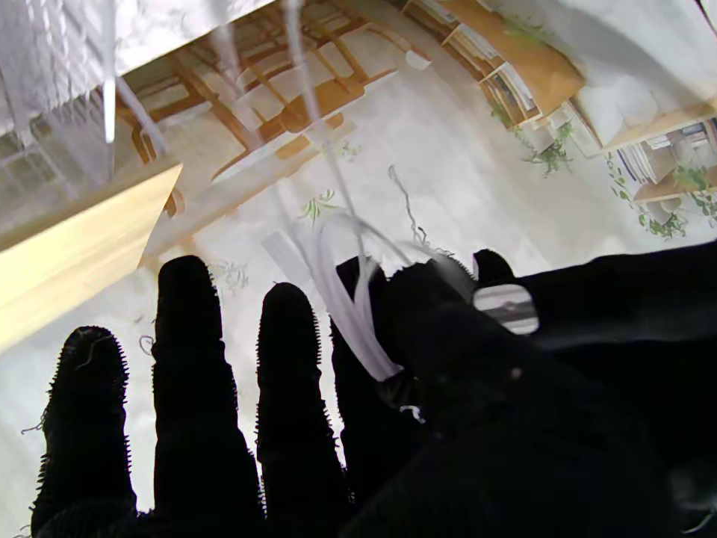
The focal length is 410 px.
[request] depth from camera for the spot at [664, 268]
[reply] The camera is separated from the spot at [664, 268] by 13.0 cm.
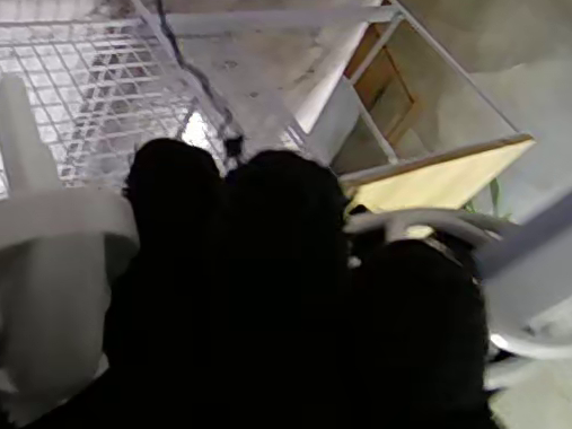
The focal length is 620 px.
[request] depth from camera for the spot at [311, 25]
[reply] The camera is separated from the spot at [311, 25] by 50.9 cm.
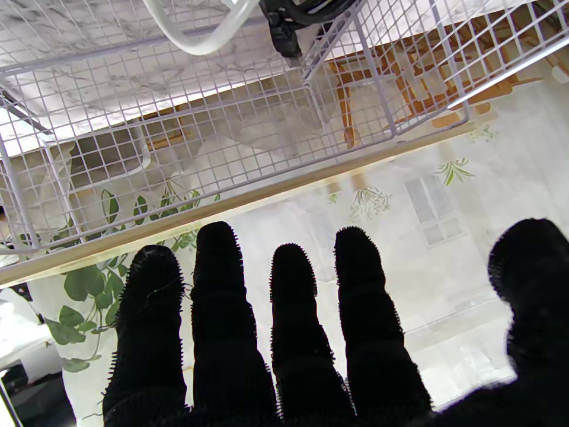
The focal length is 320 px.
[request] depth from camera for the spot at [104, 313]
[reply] The camera is separated from the spot at [104, 313] by 67.7 cm.
